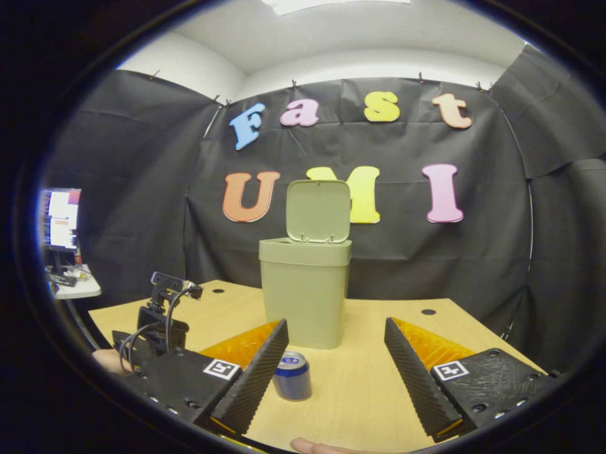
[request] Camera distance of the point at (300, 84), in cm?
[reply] 106.7 cm
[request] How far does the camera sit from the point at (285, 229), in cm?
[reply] 97.2 cm
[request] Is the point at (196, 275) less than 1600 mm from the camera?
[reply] yes
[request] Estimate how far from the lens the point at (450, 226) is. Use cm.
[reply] 67.5 cm
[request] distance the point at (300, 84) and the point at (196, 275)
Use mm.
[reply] 1557 mm
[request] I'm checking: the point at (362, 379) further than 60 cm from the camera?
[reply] no
